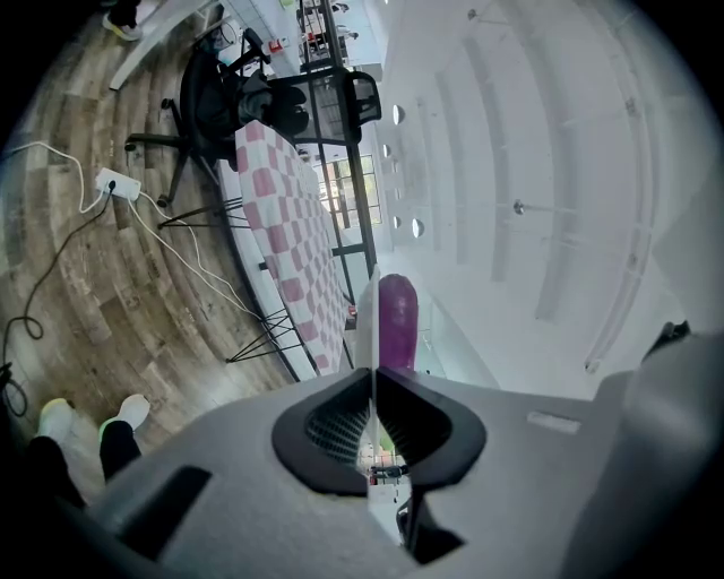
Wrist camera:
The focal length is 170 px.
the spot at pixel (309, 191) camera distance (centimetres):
82.4
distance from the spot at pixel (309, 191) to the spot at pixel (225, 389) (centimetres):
137.9
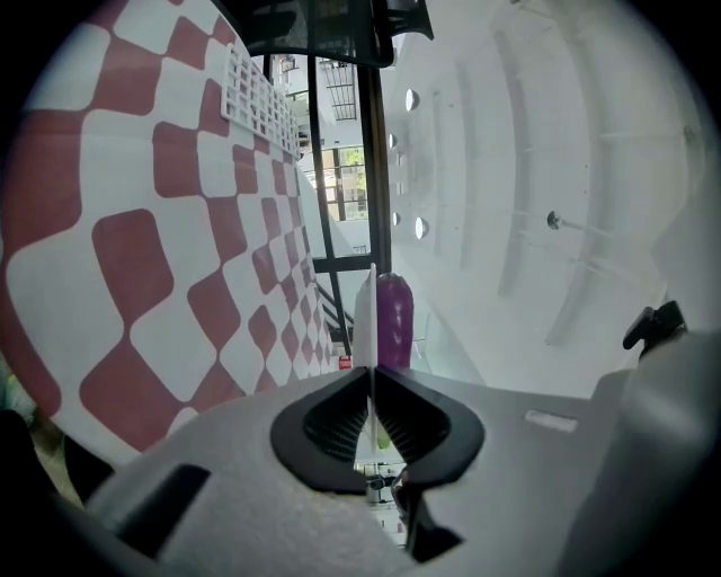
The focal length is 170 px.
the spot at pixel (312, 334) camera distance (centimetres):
55.7
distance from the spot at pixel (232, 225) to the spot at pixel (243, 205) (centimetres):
4.8
